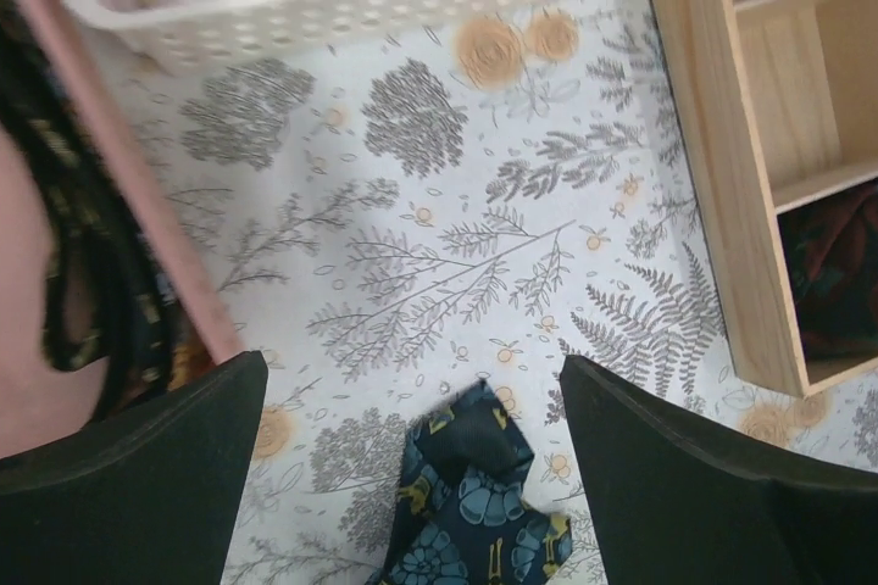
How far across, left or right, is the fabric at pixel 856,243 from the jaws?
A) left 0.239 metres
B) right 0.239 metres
B) right 0.239 metres

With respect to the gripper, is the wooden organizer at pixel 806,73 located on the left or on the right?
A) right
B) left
A) right

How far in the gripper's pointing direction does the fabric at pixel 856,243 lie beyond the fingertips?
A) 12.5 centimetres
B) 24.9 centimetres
A) 12.5 centimetres

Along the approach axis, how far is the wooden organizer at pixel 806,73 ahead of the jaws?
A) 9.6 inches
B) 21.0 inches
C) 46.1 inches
A) 9.6 inches

